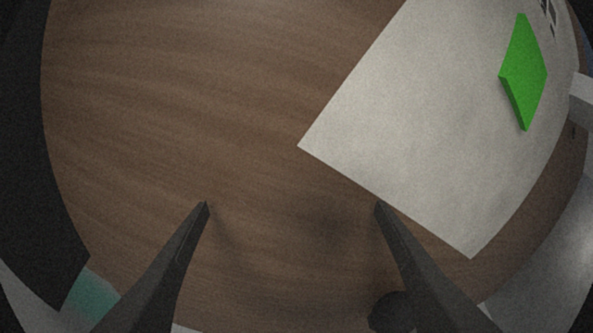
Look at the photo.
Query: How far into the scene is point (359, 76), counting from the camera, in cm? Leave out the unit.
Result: 7.4
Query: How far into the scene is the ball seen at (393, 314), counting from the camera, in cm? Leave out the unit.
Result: 13.6
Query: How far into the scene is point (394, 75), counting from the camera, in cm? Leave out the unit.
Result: 7.3
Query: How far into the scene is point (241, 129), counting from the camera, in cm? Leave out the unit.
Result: 8.4
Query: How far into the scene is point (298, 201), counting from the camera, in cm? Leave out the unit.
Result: 10.3
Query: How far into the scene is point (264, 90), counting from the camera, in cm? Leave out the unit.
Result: 7.6
